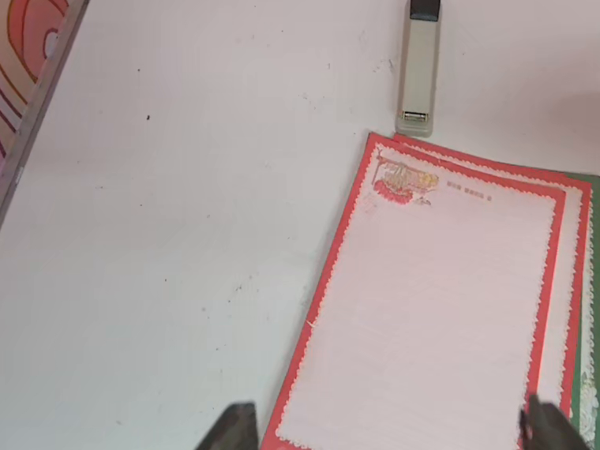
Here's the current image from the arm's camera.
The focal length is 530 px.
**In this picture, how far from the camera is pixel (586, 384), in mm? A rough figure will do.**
around 364 millimetres

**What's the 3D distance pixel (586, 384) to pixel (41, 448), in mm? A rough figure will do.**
around 370 millimetres

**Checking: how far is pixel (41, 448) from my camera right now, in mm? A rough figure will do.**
around 408 millimetres

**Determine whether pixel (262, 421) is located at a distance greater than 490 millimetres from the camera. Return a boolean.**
false

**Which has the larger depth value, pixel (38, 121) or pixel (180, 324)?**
pixel (38, 121)

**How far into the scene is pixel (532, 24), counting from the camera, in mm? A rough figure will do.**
around 475 millimetres

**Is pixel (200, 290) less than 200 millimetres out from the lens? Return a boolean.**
false

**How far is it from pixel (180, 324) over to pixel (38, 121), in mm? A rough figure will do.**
around 249 millimetres

